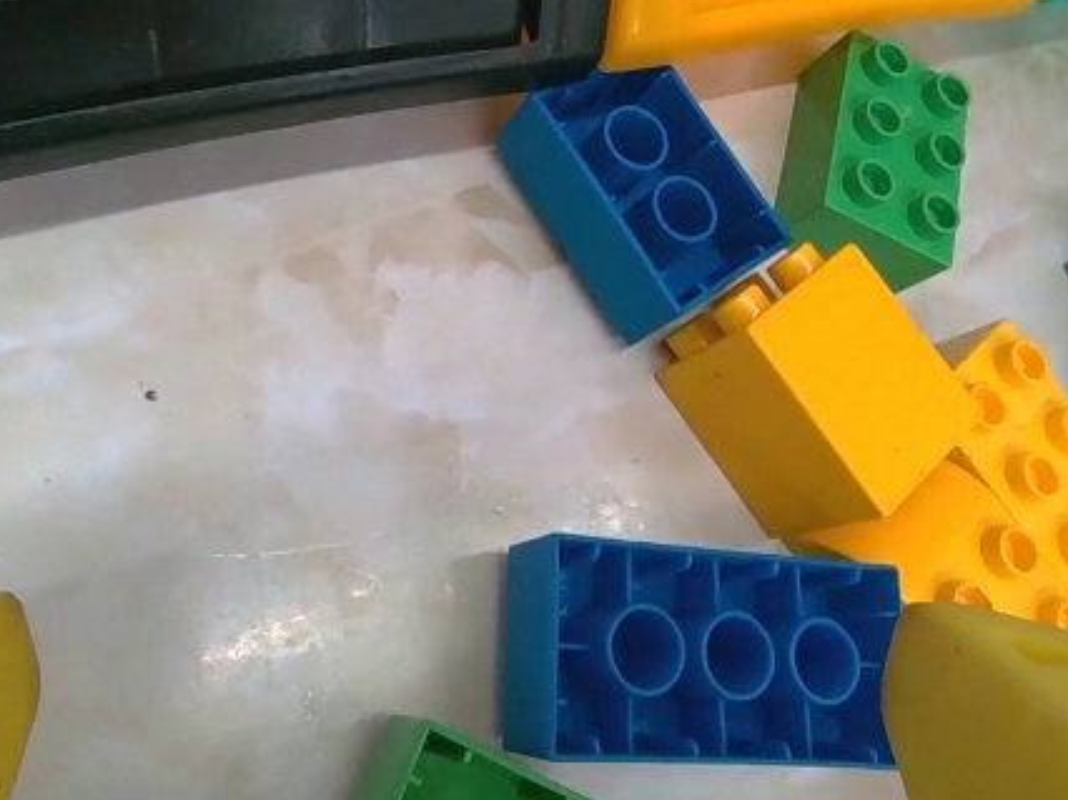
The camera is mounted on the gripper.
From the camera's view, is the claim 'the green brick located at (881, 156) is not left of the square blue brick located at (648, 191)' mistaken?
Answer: no
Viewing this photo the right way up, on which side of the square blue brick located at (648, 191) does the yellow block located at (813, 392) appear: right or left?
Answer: right
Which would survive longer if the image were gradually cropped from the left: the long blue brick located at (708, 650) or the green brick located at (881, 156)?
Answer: the green brick
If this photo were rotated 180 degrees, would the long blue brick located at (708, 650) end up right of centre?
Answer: no
